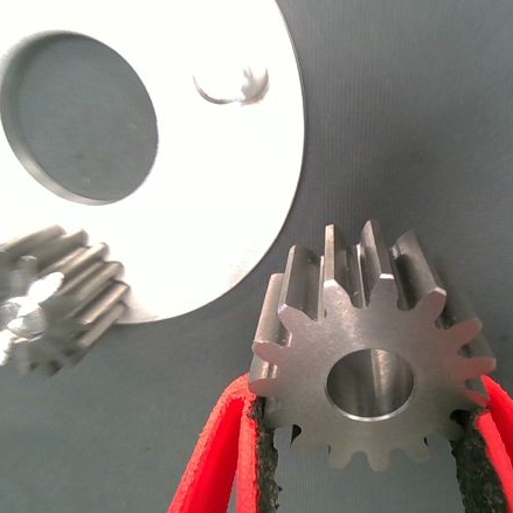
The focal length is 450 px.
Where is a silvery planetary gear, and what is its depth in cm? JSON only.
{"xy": [374, 334], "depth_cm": 7.3}
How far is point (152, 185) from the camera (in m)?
0.14
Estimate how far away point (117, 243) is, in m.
0.15
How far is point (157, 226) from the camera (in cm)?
14.6
